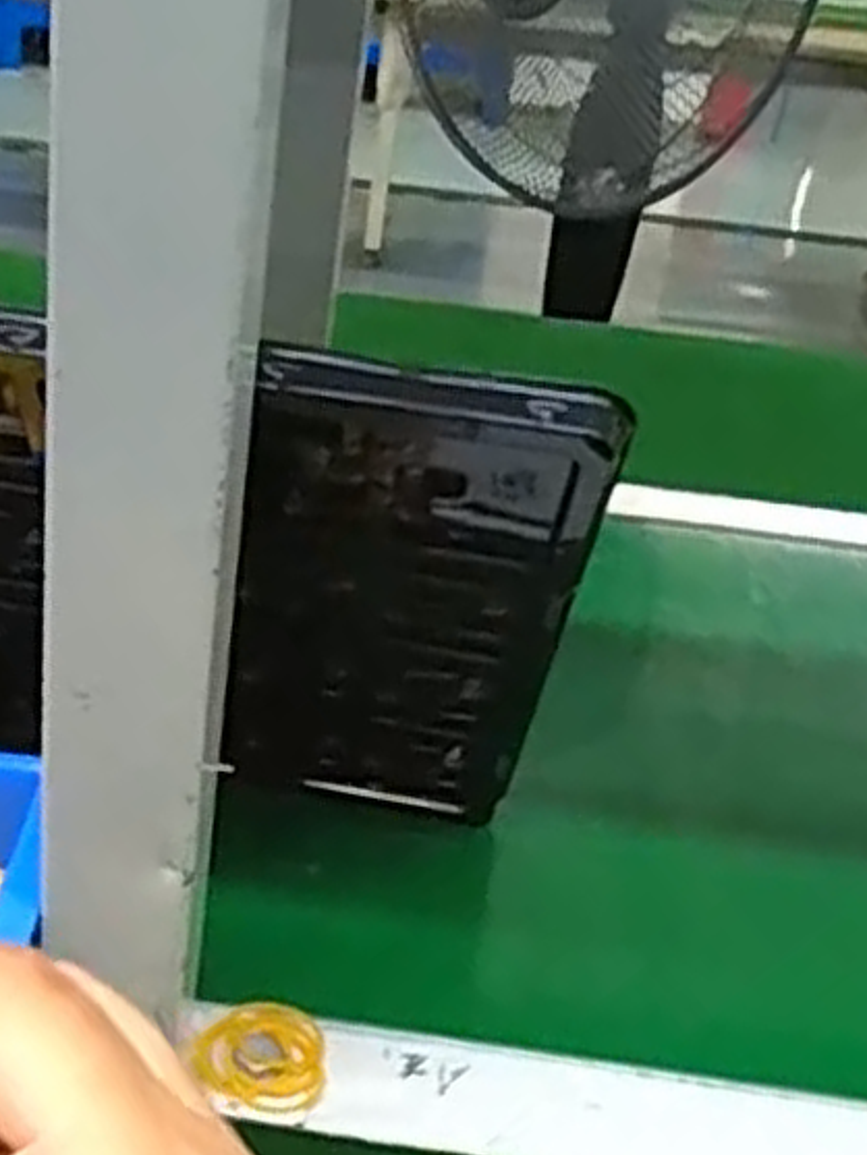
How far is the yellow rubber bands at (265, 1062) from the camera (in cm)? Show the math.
Opposite edges: (187, 1058), (326, 1058)
True size ≈ 4.2 cm
Size in pixels = 326 - 187 = 139 px
Focal length ≈ 1390 px
Depth = focal length × true size / size in pixels = 1390 × 4.2 / 139 = 42.0 cm
